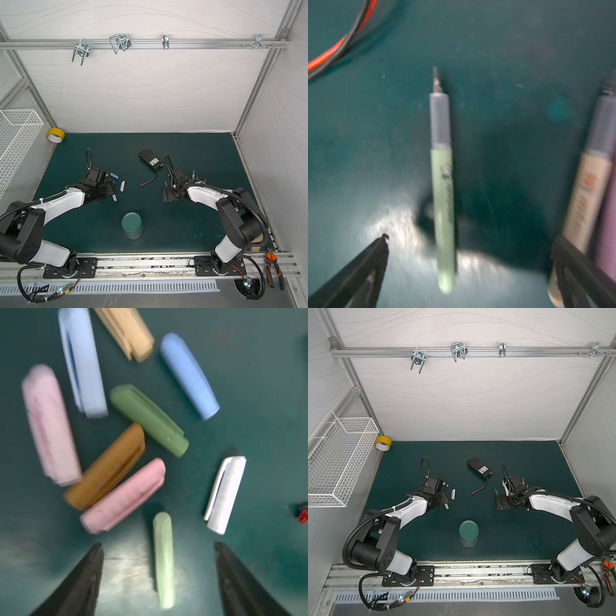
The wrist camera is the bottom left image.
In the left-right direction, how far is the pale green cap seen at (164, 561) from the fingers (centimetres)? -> Right 0.5 centimetres.
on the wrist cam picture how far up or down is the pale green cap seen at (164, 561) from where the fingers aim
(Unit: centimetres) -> Down 2.2 centimetres.
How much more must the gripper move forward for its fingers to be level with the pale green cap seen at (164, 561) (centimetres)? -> Around 1.2 centimetres.
